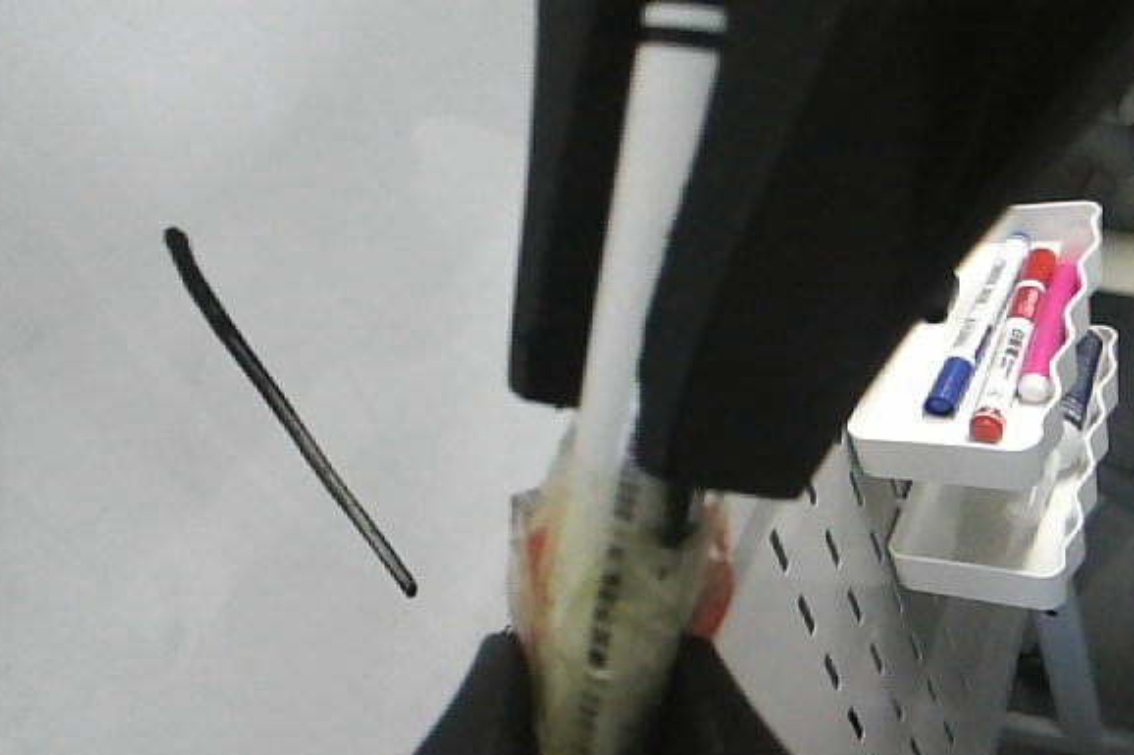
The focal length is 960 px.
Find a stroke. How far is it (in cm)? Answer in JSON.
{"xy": [283, 414], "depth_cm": 20.5}
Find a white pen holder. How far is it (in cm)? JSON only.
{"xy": [960, 459], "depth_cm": 44.0}
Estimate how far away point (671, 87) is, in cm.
8.3
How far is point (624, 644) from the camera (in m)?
0.101
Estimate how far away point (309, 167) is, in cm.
21.0
